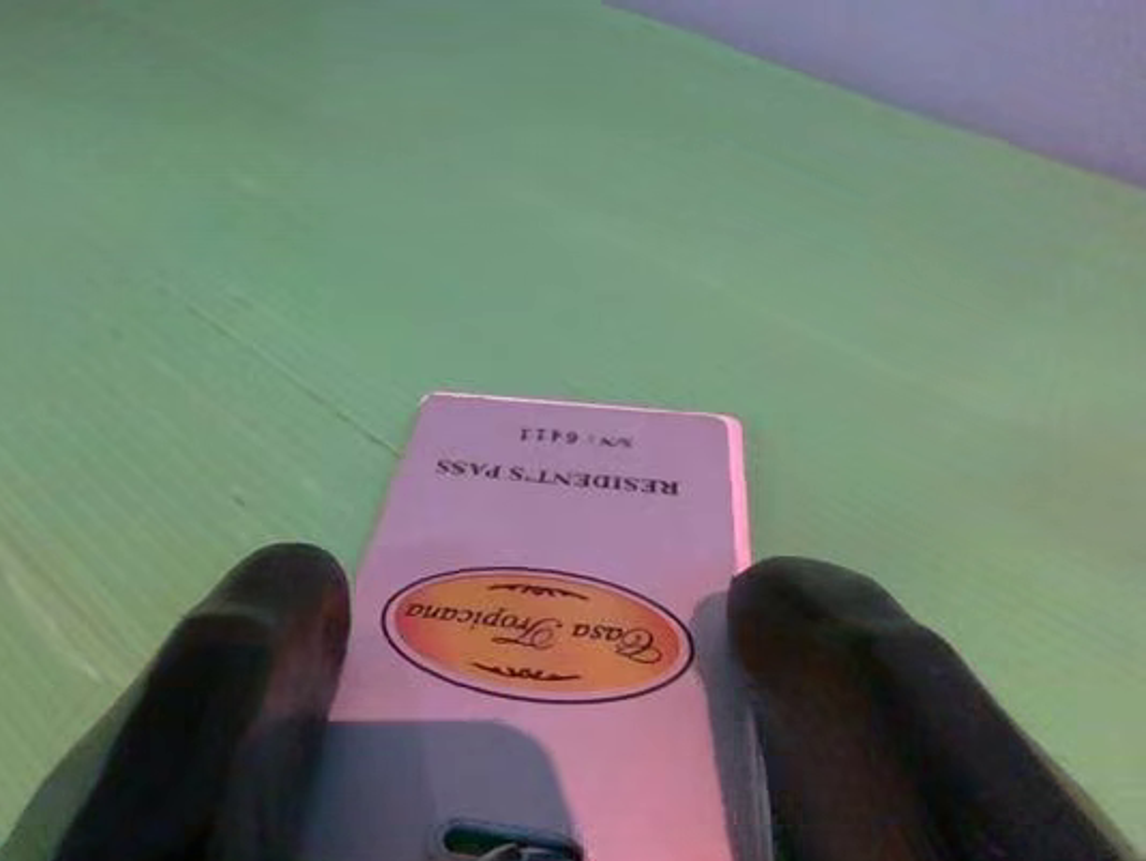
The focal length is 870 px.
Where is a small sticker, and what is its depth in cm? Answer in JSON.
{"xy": [533, 634], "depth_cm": 11.3}
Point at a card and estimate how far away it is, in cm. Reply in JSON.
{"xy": [541, 692], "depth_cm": 10.5}
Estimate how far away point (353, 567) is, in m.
0.131
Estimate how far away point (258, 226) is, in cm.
20.5
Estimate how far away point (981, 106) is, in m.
0.283
